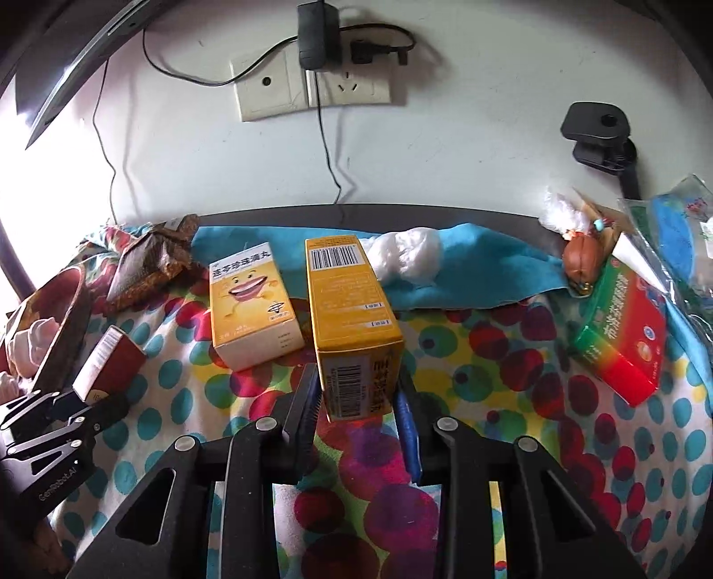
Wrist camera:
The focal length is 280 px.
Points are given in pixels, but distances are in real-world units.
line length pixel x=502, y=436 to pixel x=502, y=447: 6 cm
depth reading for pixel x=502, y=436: 11 cm
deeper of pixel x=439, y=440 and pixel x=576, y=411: pixel x=576, y=411
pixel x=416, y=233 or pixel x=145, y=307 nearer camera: pixel x=416, y=233
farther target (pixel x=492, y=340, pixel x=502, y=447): pixel x=492, y=340
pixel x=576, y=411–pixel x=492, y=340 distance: 7 cm
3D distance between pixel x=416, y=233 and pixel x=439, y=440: 12 cm
